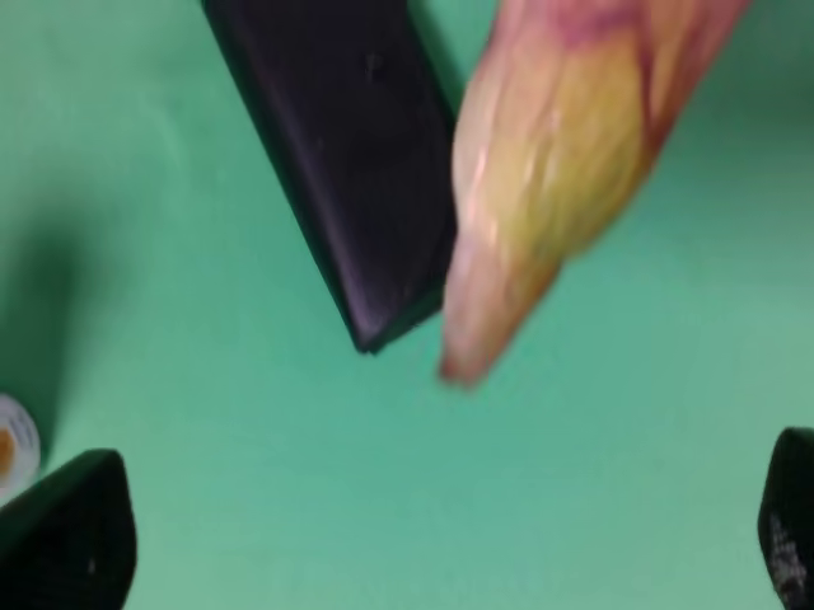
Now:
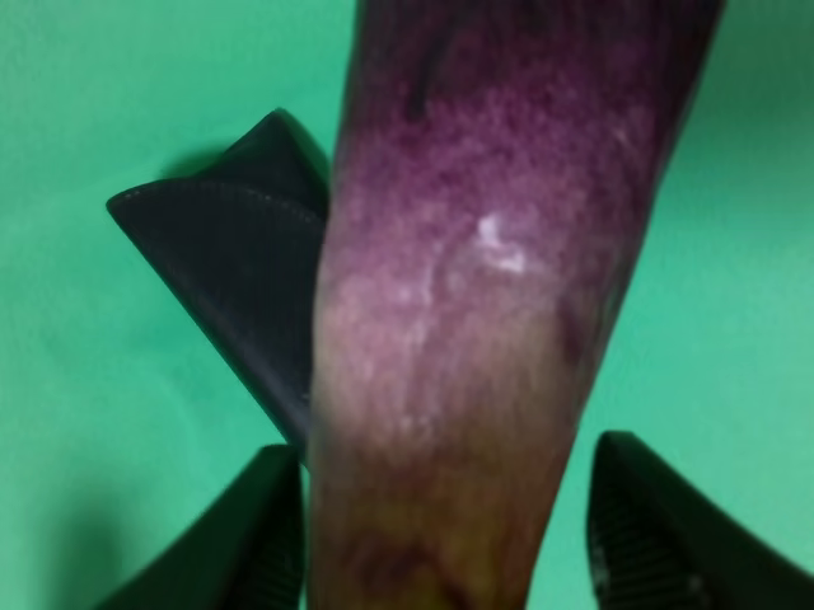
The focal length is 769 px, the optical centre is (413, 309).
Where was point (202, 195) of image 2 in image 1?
out of view
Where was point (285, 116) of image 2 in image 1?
out of view
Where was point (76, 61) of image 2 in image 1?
out of view
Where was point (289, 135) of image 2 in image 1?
out of view
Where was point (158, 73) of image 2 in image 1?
out of view
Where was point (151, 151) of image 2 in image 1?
out of view
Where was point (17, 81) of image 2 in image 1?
out of view
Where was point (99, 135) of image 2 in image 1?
out of view
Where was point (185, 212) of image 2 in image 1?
out of view
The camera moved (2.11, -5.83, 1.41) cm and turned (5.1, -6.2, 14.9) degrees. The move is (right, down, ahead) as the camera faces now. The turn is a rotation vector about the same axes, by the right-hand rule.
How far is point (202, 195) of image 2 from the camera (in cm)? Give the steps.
Same point in image 1: out of view, so can't triangulate
Depth by eye ≈ 16.1 cm
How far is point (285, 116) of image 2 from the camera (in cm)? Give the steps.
Same point in image 1: out of view, so can't triangulate
Depth by eye ≈ 16.8 cm
